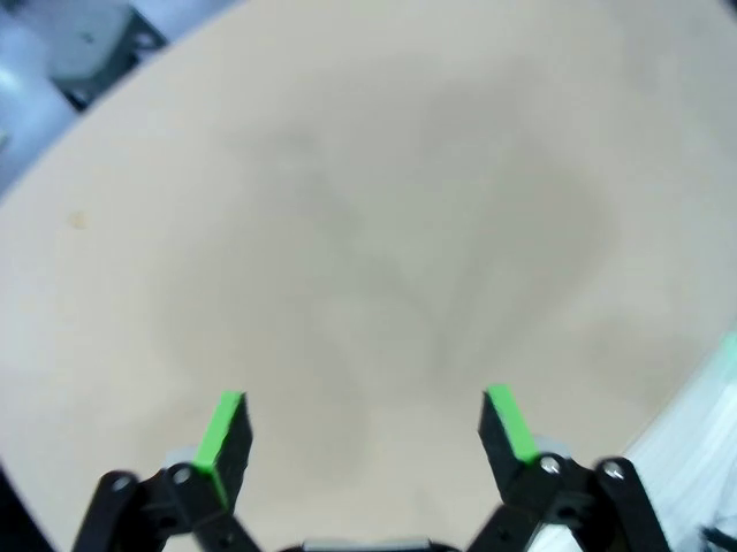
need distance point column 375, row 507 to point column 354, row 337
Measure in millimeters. 145 mm
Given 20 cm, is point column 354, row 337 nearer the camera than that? No
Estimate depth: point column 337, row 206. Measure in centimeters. 33.2 cm
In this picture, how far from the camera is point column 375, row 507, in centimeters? 31.1 cm
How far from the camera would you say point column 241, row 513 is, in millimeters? 307 mm
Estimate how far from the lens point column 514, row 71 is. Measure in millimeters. 349 mm
